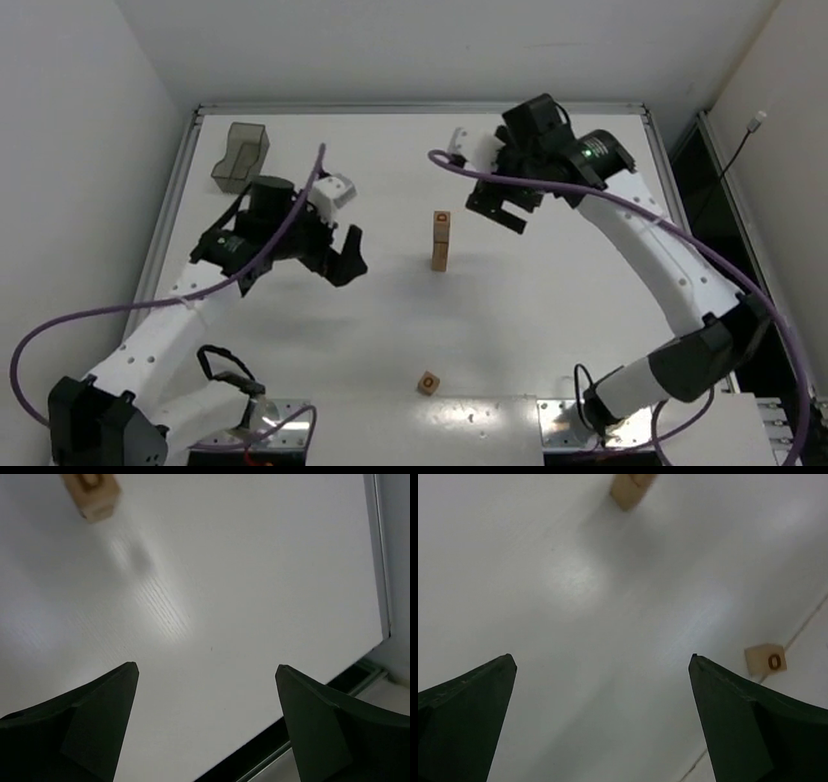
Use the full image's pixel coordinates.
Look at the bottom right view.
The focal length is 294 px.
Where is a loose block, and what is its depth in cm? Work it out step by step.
Location: (766, 659)
Opposite edges: (763, 644), (769, 675)
Apparent span = sqrt((769 - 763)^2 + (675 - 644)^2) = 32 px
True span ≈ 3.5 cm
Depth = focal length * true span / apparent span = 294 * 3.5 / 32 = 32.2 cm
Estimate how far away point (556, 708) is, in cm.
31.0
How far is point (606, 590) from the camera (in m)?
0.322
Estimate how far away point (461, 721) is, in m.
0.099
